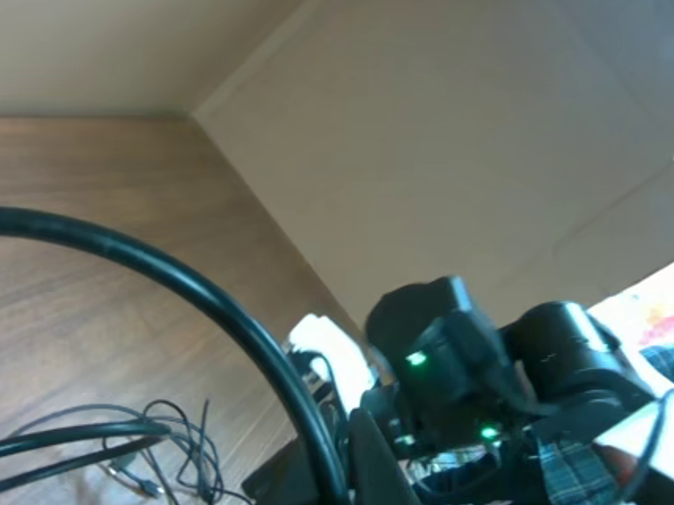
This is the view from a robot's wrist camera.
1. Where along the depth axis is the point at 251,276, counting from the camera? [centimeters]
87.6
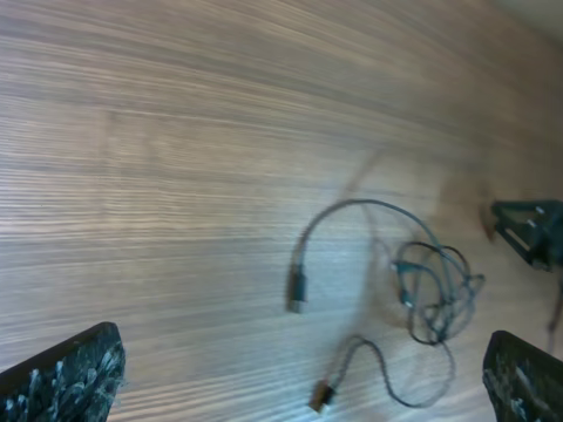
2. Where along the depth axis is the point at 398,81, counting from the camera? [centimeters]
48.0
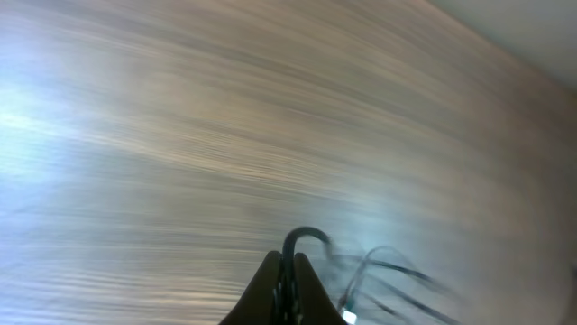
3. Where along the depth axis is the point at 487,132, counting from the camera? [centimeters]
57.1
